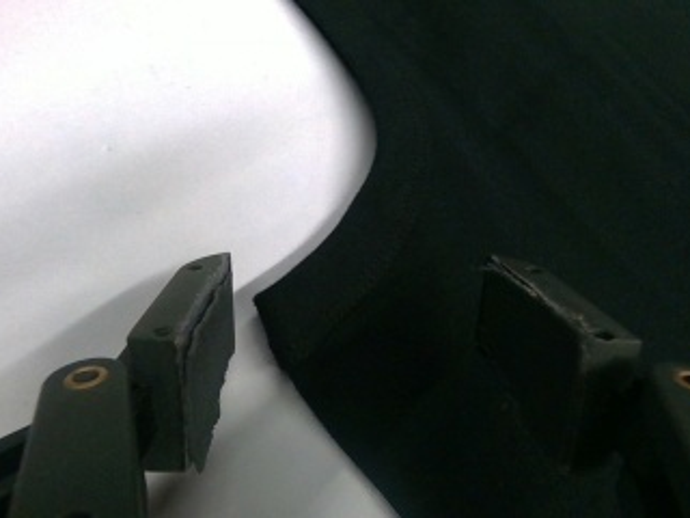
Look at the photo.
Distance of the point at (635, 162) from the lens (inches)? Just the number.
6.6
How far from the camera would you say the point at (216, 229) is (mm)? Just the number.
117
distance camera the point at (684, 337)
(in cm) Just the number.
13.0
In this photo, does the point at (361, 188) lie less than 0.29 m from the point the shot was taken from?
Yes.
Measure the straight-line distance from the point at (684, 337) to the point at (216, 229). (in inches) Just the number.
5.0
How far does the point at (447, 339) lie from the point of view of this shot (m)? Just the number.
0.119
